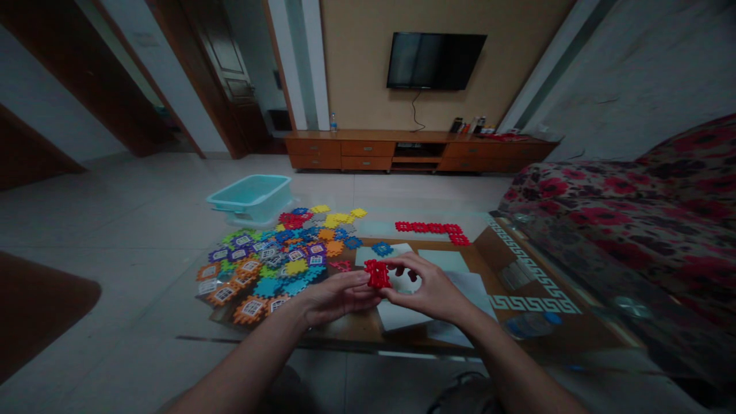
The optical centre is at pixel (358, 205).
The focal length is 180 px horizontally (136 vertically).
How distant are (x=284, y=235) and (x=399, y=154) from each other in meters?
1.759

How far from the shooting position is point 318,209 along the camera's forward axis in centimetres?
70.1

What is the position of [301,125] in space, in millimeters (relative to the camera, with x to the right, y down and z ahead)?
(-596, -1116, 1861)

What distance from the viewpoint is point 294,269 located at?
43.5 cm

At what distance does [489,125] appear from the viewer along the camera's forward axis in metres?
1.905

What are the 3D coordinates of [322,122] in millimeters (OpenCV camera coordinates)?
(-369, -1131, 1815)

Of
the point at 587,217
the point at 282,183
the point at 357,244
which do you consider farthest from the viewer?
the point at 587,217

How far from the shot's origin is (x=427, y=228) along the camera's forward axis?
0.606 meters

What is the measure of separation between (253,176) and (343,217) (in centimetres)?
38.3

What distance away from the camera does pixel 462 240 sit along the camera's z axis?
55.9 cm

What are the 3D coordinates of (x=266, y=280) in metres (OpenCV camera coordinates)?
(-0.224, 0.238, 0.431)

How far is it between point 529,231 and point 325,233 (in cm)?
124.8

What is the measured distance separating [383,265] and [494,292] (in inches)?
30.86

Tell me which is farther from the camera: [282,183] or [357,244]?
[282,183]

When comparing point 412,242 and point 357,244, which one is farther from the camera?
point 412,242

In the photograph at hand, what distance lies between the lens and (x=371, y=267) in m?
0.283

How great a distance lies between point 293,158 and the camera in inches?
70.39

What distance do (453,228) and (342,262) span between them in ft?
1.323

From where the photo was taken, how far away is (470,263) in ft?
2.889

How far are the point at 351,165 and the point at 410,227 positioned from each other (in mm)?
1423

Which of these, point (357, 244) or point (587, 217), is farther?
point (587, 217)

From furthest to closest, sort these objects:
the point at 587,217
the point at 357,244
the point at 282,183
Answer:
the point at 587,217, the point at 282,183, the point at 357,244

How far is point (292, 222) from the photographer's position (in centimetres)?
62.1
